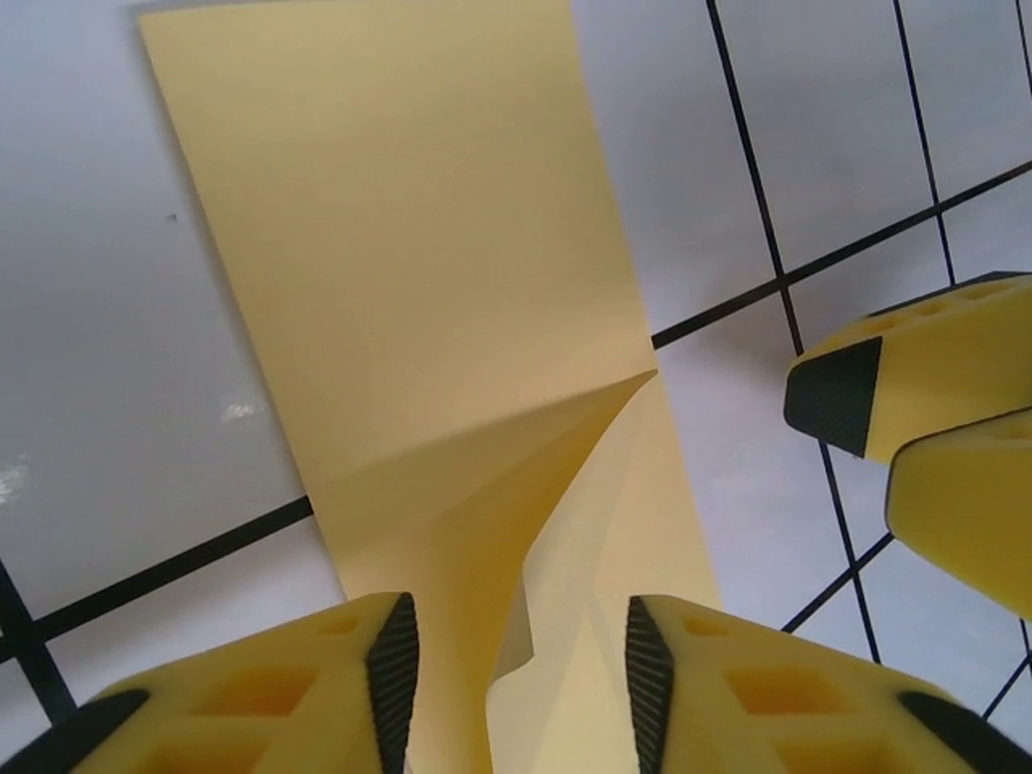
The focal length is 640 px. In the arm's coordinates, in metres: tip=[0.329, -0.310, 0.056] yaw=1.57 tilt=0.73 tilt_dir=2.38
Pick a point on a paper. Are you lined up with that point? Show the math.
Paper: pixel (395, 157)
Spot straight below the gripper: (404, 563)
Error right in the image ≈ -0.003 m
Error up in the image ≈ 0.084 m
Image right, in the arm's axes = (cos(yaw), sin(yaw)) = (cos(1.57), sin(1.57)) = (0.001, 1.000)
Image up, in the arm's axes = (-sin(yaw), cos(yaw)) = (-1.000, 0.001)
Move = error right × image right + error up × image up = -0.003 × (0.001, 1.000) + 0.084 × (-1.000, 0.001) = (-0.084, -0.003) m
Goal = tip + move = (0.329, -0.310) + (-0.084, -0.003) = (0.245, -0.313) m
Length of the move = √((-0.084)² + (-0.003)²) = 0.084 m
Lined up (within 0.02 m)? 0.084 ≥ 0.02, so no
